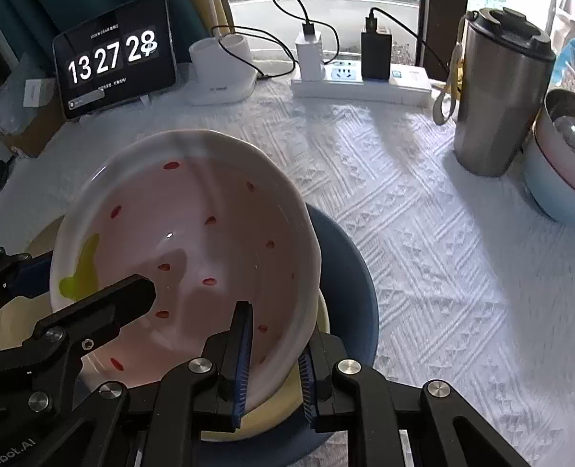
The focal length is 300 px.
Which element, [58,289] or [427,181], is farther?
[427,181]

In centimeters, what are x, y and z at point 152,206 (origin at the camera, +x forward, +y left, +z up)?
(13.7, 6.8, 1.4)

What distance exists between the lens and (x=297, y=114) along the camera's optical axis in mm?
344

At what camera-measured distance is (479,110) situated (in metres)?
0.21

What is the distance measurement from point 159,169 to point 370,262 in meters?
0.17

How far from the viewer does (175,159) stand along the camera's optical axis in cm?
12.5

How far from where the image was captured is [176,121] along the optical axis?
14.56 inches

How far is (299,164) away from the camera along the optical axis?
0.984 feet

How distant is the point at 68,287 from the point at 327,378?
0.12 meters

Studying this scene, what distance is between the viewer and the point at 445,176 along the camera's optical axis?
269mm

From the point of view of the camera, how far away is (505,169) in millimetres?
248

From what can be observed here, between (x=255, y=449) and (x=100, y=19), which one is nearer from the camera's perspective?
(x=255, y=449)

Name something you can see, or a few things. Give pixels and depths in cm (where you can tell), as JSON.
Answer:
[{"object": "steel tumbler", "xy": [499, 96], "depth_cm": 18.5}, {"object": "white textured cloth", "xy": [444, 254], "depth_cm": 22.6}, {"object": "blue bowl", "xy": [353, 274], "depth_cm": 14.7}, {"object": "speckled bowl", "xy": [190, 216], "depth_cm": 14.5}, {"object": "pastel pot", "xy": [573, 178]}]

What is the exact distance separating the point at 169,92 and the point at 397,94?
1.146 ft

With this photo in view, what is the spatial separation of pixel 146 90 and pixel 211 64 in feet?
0.42

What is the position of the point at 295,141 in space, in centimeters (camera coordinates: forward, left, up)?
(32.0, -1.0, 10.3)

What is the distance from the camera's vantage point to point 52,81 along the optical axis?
36.0 cm

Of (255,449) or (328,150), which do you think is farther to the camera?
(328,150)
